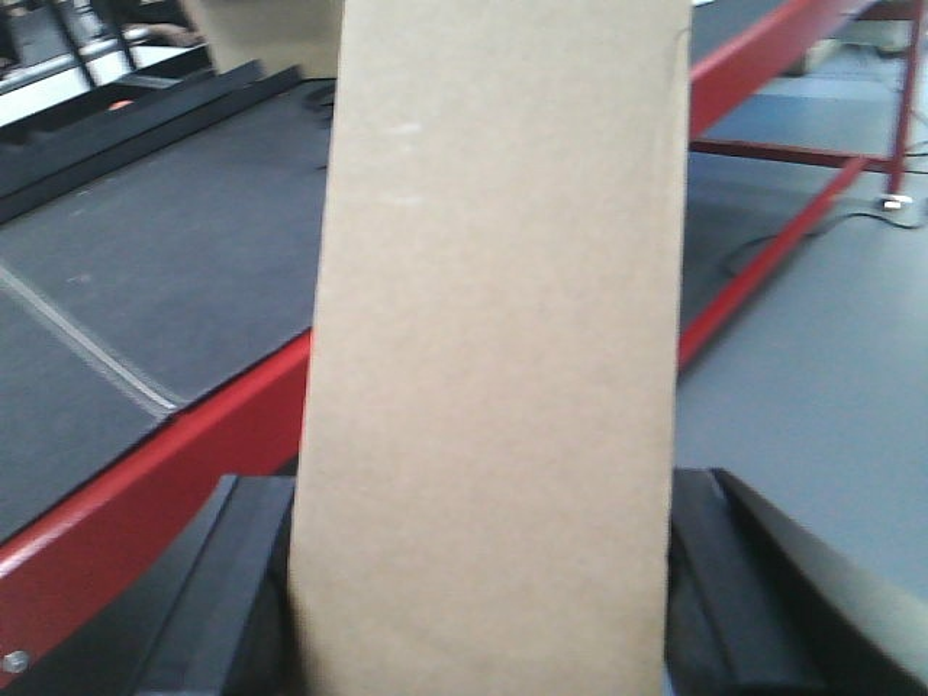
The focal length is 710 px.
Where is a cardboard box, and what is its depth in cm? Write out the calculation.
Location: (492, 364)
Endpoints: (312, 339), (674, 356)
Size in the image = √((674 - 312)² + (356 - 339)²) = 362 px
Physical size ≈ 4.7 cm
Depth = focal length × physical size / size in the image = 710 × 4.7 / 362 = 9.2 cm
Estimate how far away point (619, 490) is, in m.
0.087
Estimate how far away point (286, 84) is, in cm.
156.8
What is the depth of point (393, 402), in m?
0.091
